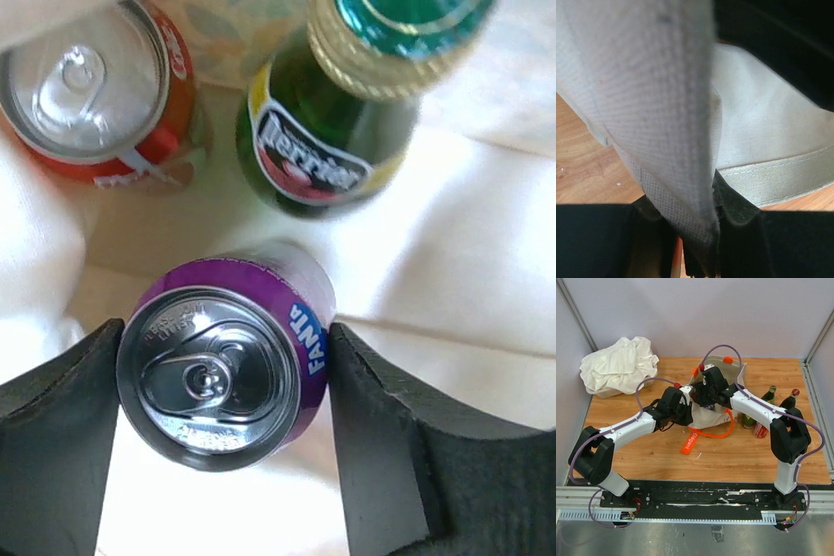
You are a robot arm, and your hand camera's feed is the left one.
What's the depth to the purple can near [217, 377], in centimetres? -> 12.0 centimetres.
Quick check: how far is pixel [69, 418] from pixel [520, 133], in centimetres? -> 23.7 centimetres.
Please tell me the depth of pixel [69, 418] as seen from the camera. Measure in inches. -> 3.6 inches.
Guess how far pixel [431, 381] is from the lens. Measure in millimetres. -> 261 millimetres.
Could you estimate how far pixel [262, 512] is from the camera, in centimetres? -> 26.9 centimetres.
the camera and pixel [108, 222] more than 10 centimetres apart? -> Yes.
